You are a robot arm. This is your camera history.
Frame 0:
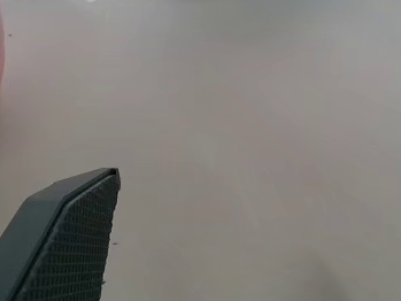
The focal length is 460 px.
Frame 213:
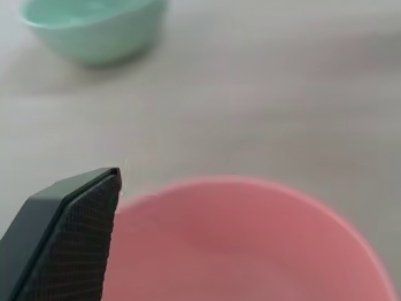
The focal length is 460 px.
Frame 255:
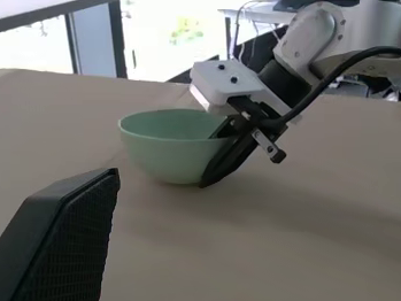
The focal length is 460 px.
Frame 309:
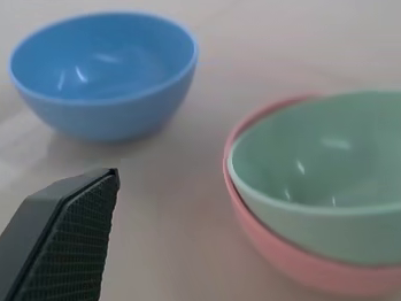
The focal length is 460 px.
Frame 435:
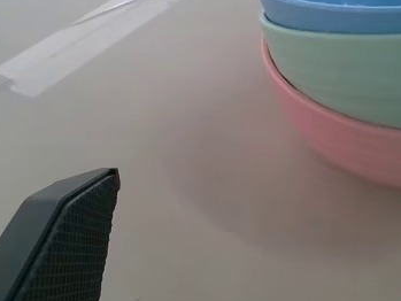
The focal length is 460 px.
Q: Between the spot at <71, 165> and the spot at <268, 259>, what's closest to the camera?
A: The spot at <268, 259>.
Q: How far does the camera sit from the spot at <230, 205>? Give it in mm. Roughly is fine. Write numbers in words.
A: Two hundred ten millimetres.
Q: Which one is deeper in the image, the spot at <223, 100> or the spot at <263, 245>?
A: The spot at <223, 100>.
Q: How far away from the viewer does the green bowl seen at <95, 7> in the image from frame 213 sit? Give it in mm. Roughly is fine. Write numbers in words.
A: Four hundred sixty-three millimetres.
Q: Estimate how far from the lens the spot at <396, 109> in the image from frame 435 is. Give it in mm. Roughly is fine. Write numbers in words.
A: One hundred fifty-one millimetres.
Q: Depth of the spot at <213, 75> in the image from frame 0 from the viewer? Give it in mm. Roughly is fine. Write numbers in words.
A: Two hundred twenty-three millimetres.
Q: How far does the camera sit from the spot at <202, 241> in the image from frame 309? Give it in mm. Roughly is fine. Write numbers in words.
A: Two hundred sixty-eight millimetres.
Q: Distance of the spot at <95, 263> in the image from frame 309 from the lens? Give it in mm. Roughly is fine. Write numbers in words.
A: Eighty-eight millimetres.
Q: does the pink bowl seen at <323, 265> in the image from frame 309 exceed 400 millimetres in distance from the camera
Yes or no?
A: No.
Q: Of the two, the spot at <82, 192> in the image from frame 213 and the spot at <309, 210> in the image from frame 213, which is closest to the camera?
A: The spot at <82, 192> in the image from frame 213.
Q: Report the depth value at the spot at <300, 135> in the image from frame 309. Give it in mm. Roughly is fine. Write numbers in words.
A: Two hundred seventy-five millimetres.
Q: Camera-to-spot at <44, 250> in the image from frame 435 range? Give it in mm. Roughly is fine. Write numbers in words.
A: Sixty-seven millimetres.
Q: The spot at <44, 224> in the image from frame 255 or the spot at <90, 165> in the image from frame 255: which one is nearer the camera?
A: The spot at <44, 224> in the image from frame 255.
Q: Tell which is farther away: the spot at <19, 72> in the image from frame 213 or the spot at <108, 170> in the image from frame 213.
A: The spot at <19, 72> in the image from frame 213.
